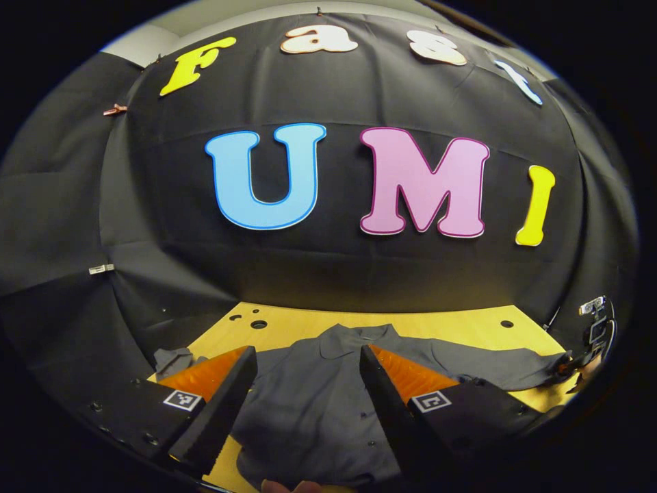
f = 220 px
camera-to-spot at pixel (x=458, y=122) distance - 0.420 m
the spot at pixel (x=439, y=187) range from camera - 0.488 m
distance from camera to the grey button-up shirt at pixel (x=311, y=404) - 0.326 m
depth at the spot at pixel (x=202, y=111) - 0.457 m
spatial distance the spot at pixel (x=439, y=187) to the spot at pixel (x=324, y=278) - 0.427 m
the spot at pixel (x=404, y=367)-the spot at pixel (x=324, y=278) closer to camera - The spot at pixel (x=404, y=367)
